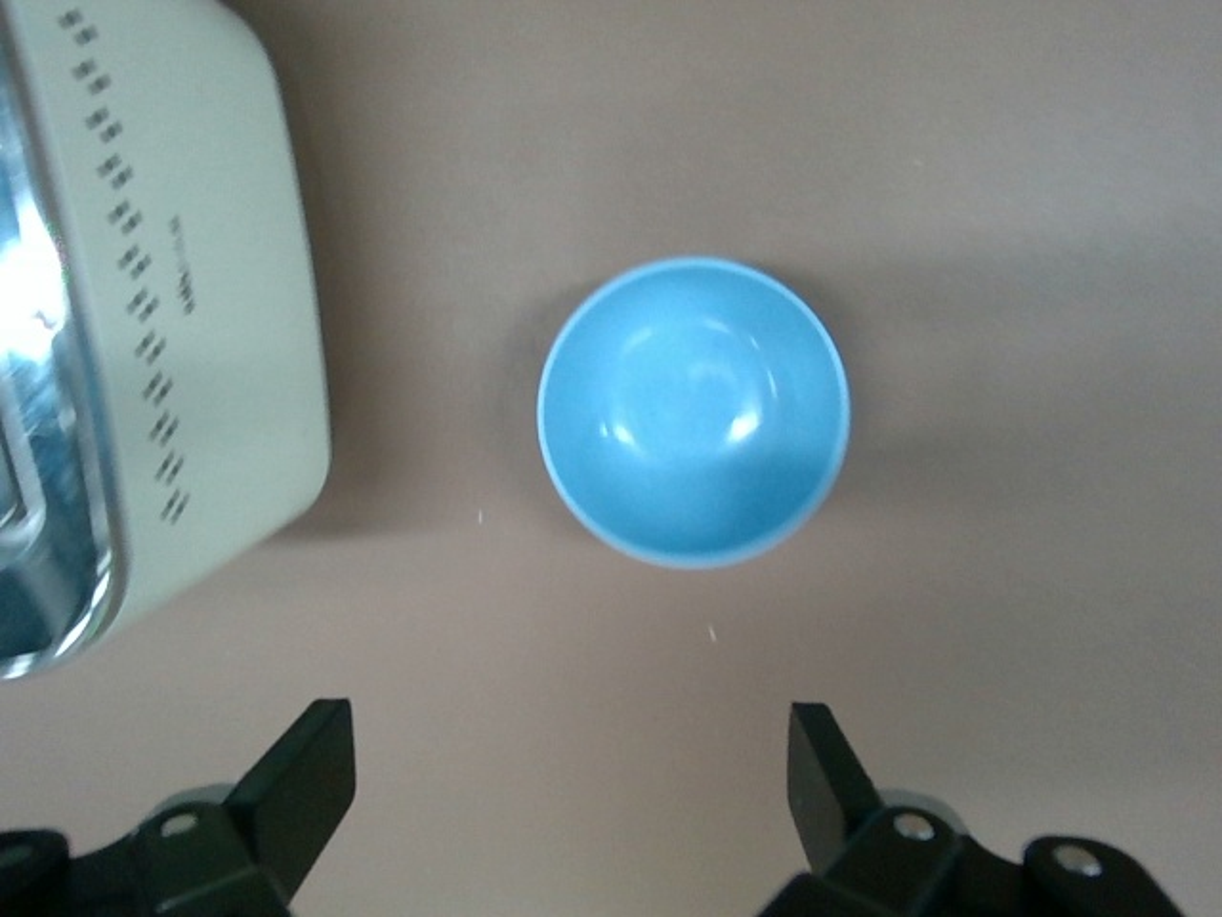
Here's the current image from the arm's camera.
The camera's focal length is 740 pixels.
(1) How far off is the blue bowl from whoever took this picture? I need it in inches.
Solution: 13.7
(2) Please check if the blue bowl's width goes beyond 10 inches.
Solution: no
